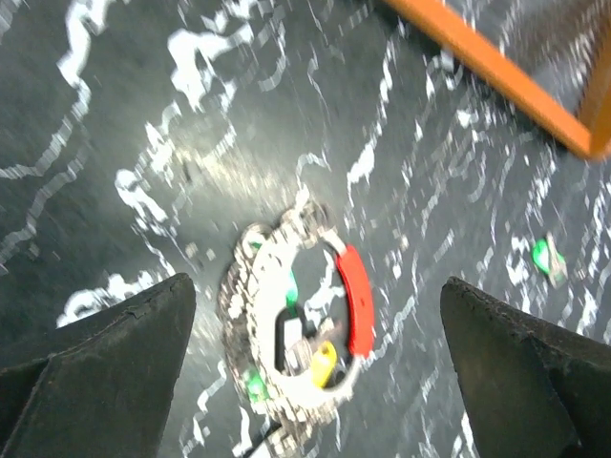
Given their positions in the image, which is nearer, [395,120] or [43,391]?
[43,391]

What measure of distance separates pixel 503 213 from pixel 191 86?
269 millimetres

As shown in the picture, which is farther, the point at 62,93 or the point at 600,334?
the point at 600,334

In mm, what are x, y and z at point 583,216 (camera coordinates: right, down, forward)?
(278, -13, 396)

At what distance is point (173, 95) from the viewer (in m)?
0.23

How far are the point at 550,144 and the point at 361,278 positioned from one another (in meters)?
0.23

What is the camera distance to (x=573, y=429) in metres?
0.07

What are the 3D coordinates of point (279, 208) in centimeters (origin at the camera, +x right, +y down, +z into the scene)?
(-1.6, -1.3, 26.2)

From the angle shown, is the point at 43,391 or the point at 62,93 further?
the point at 62,93

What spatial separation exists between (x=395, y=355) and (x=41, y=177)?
26.0cm

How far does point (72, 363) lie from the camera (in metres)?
0.08

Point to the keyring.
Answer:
[357, 303]

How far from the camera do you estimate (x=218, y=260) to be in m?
0.25

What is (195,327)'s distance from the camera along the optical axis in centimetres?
24.9

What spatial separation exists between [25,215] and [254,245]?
0.12 m

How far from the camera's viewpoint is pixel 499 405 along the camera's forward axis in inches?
3.81

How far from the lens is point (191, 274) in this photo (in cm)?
24.5

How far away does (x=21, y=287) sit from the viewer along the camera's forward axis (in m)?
0.21
